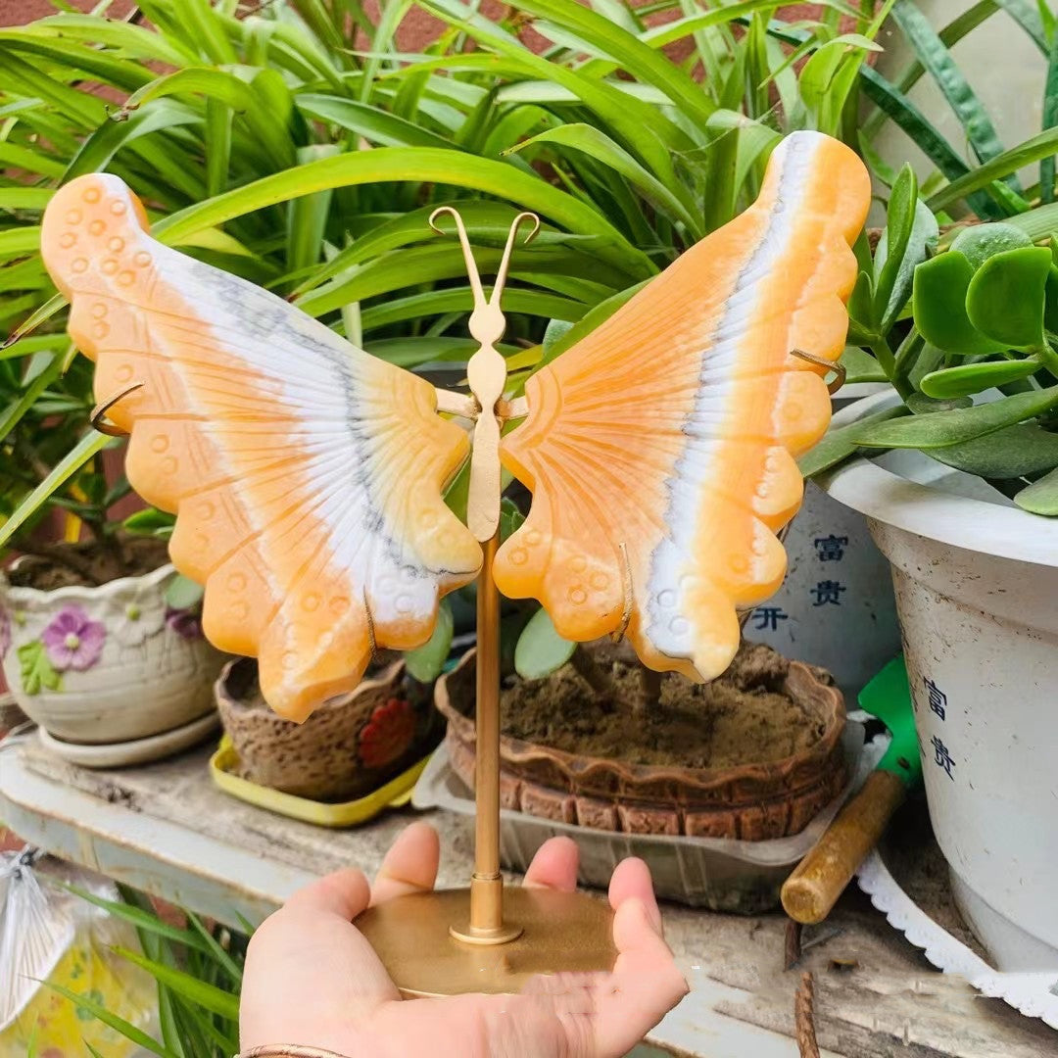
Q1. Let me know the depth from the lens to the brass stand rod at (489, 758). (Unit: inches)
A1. 21.3 in.

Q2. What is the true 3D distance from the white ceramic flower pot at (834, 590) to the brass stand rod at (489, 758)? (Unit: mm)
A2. 316 mm.

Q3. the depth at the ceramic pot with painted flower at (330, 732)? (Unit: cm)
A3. 76.3 cm.

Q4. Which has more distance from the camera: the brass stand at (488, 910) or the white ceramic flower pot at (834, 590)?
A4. The white ceramic flower pot.

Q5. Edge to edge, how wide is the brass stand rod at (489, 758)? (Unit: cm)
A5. 0.7 cm.

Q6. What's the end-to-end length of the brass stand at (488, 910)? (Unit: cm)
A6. 29.2 cm.

